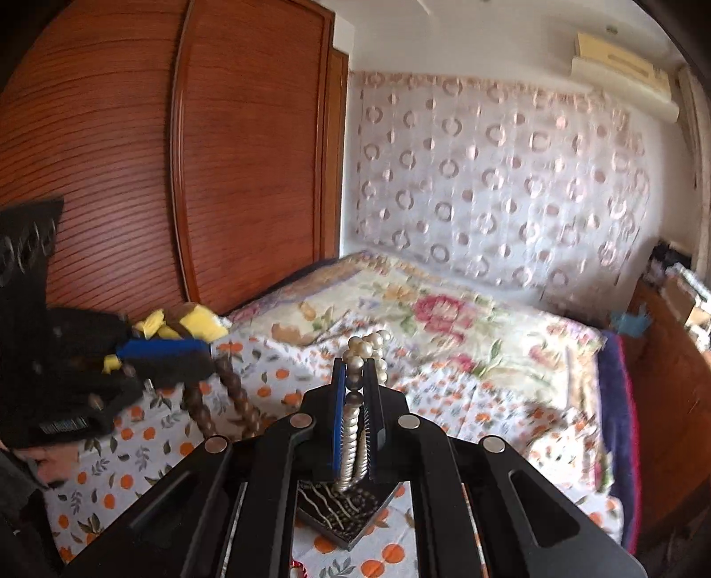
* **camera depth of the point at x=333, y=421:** 79 mm
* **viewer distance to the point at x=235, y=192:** 875 mm
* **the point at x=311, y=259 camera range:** 1380 mm
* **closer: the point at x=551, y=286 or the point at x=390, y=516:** The point at x=390, y=516
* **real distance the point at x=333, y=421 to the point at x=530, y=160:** 1975 mm
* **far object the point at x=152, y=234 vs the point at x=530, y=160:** The point at x=530, y=160
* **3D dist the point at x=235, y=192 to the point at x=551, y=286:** 1991 mm
